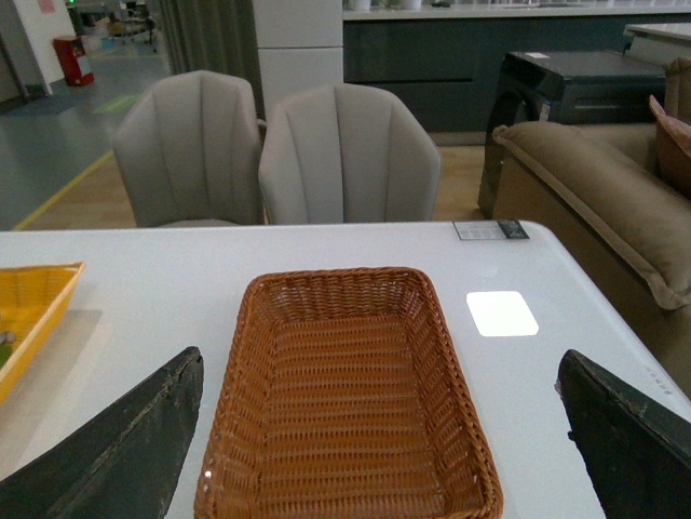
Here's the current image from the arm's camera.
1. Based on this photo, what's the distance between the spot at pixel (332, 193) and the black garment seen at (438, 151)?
not visible
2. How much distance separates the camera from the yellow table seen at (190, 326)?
no yellow table visible
